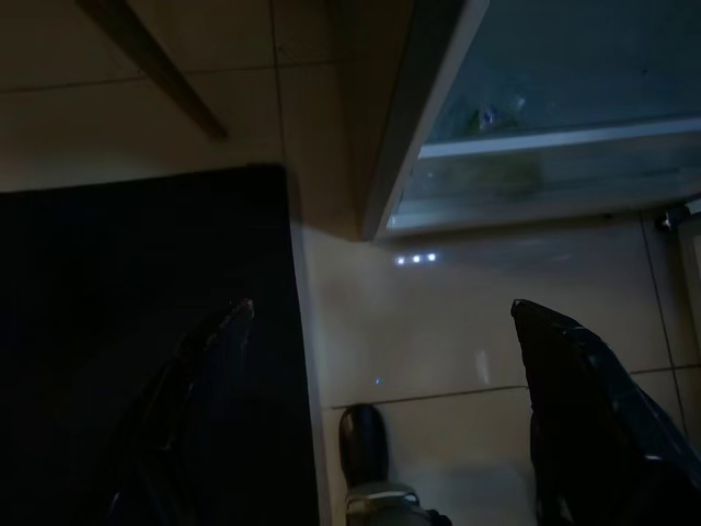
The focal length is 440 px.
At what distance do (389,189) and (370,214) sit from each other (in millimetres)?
116

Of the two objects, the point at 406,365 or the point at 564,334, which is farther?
the point at 406,365

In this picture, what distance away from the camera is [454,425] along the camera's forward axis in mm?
616

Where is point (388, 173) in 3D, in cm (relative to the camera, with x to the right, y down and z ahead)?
(2.7, -6.5, 31.9)

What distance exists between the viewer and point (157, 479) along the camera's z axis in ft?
0.220

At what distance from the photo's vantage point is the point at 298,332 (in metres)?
0.625

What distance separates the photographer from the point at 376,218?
0.462m

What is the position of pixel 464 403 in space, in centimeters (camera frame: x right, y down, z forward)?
(16.1, 19.8, 62.0)

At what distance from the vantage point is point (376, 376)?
62.2 cm

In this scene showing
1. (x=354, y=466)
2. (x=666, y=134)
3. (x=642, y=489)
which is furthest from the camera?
(x=354, y=466)

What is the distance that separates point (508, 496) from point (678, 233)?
1.451ft

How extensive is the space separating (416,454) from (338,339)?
193 mm

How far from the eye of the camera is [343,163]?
2.156 ft

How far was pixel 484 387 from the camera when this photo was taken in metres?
0.623

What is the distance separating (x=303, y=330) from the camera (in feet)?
2.053

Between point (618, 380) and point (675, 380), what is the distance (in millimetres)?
717

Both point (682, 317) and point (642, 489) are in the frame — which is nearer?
point (642, 489)

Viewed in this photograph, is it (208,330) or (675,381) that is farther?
(675,381)

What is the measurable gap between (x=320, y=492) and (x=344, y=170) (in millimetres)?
459

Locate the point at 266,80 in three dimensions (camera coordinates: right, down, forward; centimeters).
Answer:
(-13.2, -28.6, 68.5)

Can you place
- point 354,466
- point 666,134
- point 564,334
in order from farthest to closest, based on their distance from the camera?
point 354,466 → point 666,134 → point 564,334

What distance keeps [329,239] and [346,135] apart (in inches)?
6.37

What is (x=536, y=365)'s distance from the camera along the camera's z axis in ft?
0.324
